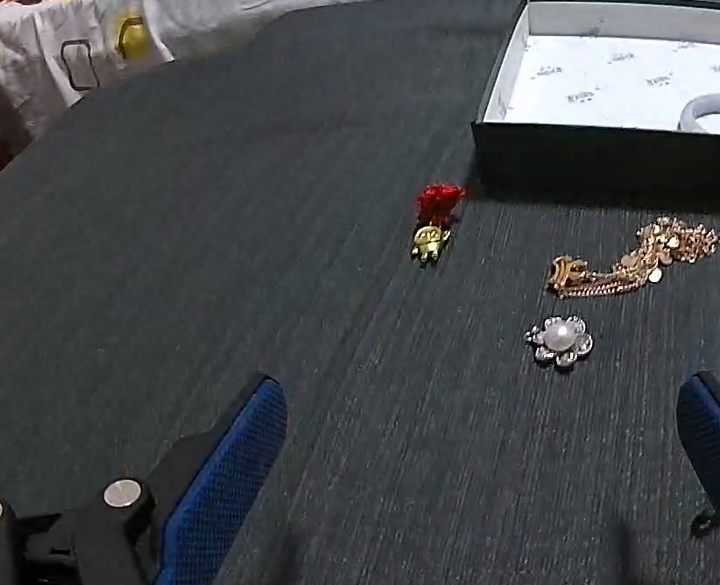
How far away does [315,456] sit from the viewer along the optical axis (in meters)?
0.174

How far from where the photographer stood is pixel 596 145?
209mm

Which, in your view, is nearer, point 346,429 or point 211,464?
point 211,464

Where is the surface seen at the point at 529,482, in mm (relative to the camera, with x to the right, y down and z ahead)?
(48, 58, 149)

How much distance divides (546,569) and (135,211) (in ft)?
0.955

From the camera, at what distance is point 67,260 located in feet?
0.975

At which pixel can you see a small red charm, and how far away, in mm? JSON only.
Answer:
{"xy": [435, 220], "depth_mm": 233}

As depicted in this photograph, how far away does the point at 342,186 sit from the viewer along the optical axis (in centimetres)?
27.6

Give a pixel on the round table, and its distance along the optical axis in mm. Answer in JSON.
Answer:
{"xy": [133, 242], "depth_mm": 290}

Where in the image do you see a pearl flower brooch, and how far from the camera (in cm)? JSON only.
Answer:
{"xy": [560, 340], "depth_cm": 17.4}

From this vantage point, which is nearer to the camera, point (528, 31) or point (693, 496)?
point (693, 496)

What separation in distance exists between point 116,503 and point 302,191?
0.224 m

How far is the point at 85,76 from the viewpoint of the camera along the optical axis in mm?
873

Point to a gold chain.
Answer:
(637, 257)

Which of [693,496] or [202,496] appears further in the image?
[693,496]

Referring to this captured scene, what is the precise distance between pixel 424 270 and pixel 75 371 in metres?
0.170

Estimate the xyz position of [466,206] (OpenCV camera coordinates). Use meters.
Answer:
(0.049, -0.040, 0.243)

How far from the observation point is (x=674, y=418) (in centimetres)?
14.7

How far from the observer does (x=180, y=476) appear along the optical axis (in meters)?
0.085

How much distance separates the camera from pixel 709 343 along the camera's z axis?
0.160 m

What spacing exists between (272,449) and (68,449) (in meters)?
0.140
